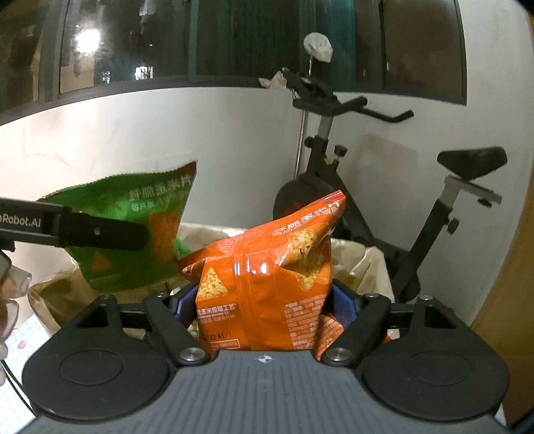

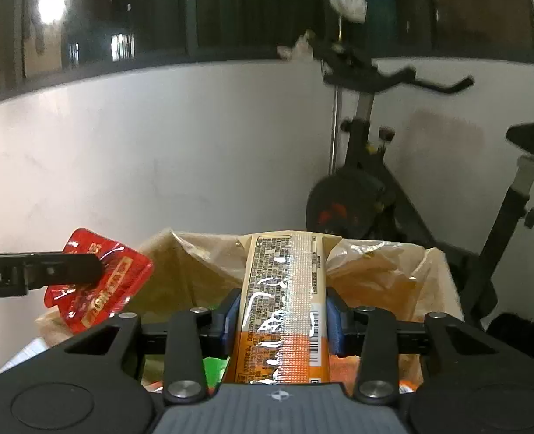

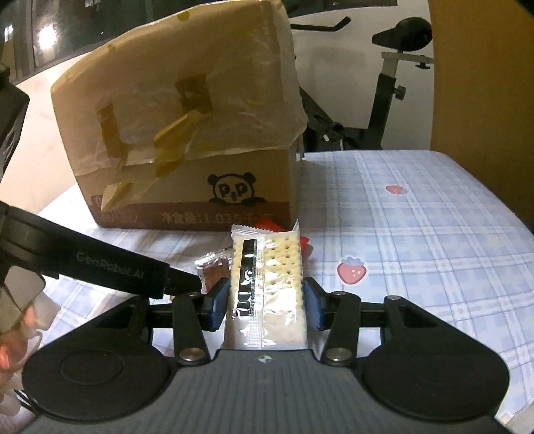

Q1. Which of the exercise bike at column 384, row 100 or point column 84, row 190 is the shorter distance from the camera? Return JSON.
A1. {"estimate": "point column 84, row 190"}

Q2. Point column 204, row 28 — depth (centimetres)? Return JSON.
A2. {"estimate_cm": 14.1}

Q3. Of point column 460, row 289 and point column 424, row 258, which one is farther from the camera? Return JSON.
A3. {"estimate": "point column 424, row 258"}

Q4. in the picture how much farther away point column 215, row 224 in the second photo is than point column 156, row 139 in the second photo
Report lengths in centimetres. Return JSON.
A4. {"estimate_cm": 20.5}

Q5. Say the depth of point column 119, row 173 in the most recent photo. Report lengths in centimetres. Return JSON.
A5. {"estimate_cm": 23.2}

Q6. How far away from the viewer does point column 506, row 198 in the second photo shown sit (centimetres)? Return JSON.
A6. {"estimate_cm": 63.7}

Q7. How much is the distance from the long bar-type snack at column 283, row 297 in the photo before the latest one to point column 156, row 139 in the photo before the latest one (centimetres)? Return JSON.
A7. {"estimate_cm": 103.0}

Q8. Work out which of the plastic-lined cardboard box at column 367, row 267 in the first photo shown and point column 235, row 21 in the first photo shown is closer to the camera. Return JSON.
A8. {"estimate": "plastic-lined cardboard box at column 367, row 267 in the first photo shown"}

